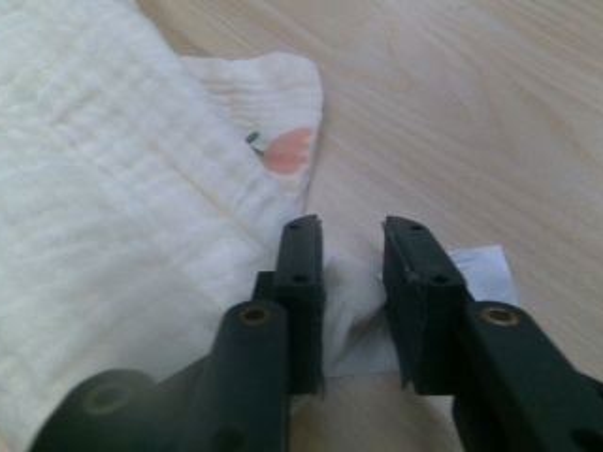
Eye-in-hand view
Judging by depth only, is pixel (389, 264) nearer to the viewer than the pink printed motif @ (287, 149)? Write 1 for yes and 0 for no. 1
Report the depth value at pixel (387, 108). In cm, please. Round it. 14
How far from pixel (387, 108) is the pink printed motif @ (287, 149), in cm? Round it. 4
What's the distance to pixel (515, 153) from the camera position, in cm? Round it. 13
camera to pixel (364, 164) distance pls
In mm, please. 130
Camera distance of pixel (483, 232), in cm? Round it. 12
